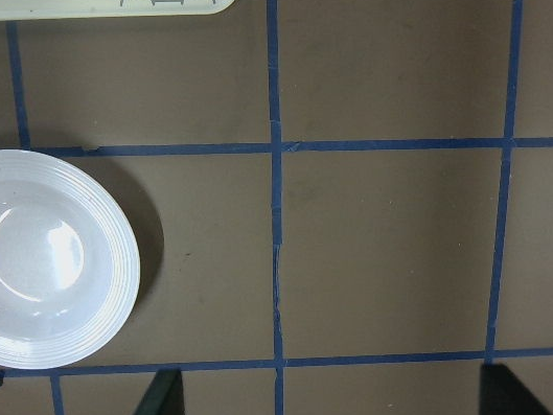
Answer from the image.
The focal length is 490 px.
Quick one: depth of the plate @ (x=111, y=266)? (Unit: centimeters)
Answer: 48.6 centimeters.
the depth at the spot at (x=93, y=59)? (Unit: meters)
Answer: 0.466 meters.
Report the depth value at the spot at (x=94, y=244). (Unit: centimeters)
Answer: 49.1 centimeters.
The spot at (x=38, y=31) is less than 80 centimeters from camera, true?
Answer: Yep.
